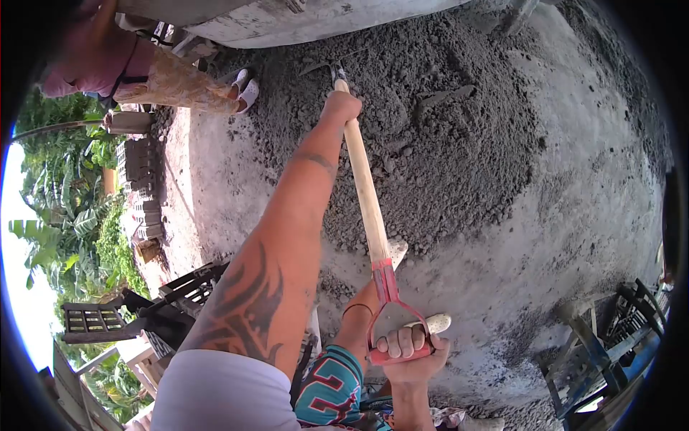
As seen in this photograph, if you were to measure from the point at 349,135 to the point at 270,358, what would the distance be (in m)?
0.420

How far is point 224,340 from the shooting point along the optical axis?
12.5 cm

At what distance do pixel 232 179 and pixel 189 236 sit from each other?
2.911 ft

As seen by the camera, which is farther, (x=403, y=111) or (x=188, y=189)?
(x=188, y=189)

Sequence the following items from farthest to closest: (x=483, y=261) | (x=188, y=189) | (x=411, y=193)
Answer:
1. (x=188, y=189)
2. (x=483, y=261)
3. (x=411, y=193)

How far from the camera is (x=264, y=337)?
0.470ft

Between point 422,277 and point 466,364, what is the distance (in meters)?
0.828

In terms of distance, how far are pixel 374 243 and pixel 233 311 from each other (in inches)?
10.54

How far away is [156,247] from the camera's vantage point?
210.4 centimetres

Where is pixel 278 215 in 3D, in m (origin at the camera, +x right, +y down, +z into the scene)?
(-0.068, -0.008, 0.231)

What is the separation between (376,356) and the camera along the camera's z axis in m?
0.313

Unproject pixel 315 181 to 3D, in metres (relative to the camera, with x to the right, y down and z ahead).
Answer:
(-0.032, -0.051, 0.267)

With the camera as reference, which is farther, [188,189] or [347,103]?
[188,189]

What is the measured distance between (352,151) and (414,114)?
33.8 centimetres

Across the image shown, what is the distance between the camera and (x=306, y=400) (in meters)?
0.400

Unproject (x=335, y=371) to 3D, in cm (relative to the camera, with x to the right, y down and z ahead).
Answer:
(-1.8, 38.3, 48.3)

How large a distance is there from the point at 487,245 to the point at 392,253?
49.0 centimetres

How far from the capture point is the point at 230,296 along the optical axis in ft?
0.524

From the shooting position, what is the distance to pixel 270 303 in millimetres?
166

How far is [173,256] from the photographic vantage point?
192.7 cm

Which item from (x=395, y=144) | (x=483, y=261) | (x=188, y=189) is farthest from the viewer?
(x=188, y=189)

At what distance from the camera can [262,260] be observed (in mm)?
188

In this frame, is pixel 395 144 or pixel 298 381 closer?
pixel 298 381
